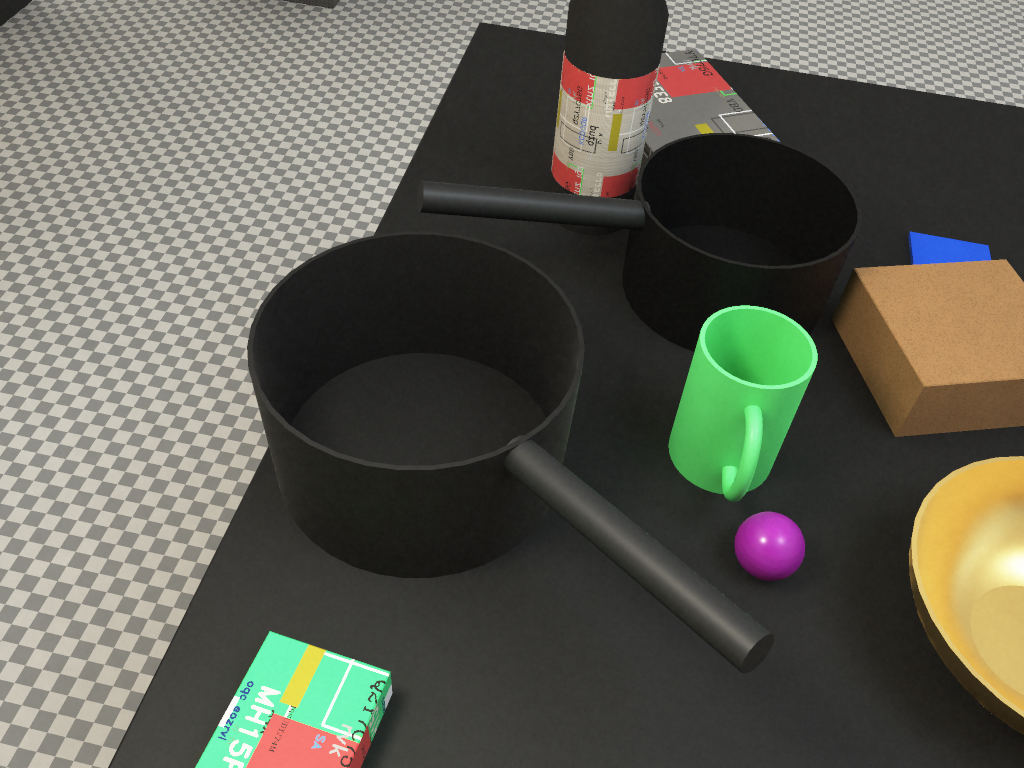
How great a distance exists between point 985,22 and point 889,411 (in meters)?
2.570

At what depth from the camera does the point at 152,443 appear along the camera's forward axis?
5.006 feet

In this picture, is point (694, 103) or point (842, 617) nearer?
point (842, 617)

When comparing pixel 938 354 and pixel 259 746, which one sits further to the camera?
pixel 938 354

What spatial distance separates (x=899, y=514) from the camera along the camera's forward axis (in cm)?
63.3

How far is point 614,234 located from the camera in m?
0.820

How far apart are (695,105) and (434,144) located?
253 mm

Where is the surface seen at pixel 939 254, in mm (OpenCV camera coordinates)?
(376, -114, 819)

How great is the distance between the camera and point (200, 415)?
157.1cm

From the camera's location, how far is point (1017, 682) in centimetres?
55.1

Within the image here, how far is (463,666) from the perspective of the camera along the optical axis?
542 mm

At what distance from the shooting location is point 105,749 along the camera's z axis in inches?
47.01

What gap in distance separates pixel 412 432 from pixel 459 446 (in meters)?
0.035

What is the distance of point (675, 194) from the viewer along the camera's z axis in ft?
2.607

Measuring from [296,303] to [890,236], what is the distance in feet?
1.778

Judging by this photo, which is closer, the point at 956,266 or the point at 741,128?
the point at 956,266

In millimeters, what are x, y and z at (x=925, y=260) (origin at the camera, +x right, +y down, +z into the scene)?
(360, -108, 813)
